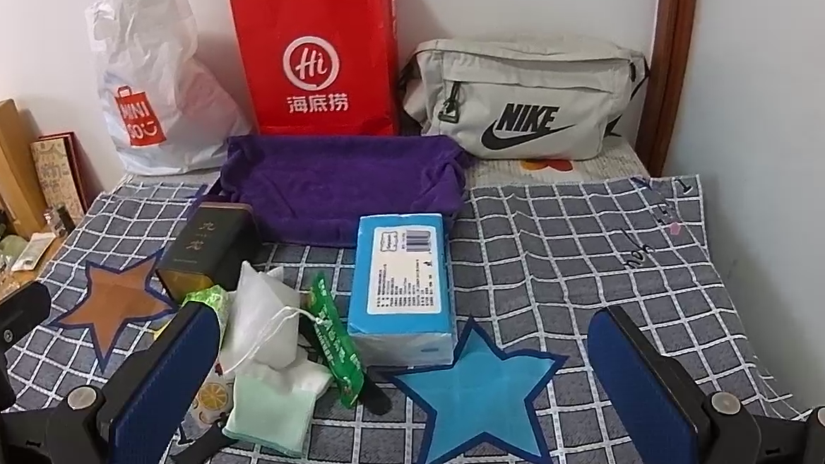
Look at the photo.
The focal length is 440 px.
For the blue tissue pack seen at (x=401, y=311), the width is 3.5 in.
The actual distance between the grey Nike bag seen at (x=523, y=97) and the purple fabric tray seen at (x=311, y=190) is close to 13.0 in.
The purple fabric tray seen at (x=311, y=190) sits 23.9 in from the camera.
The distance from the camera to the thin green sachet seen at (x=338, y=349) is 13.9 in.
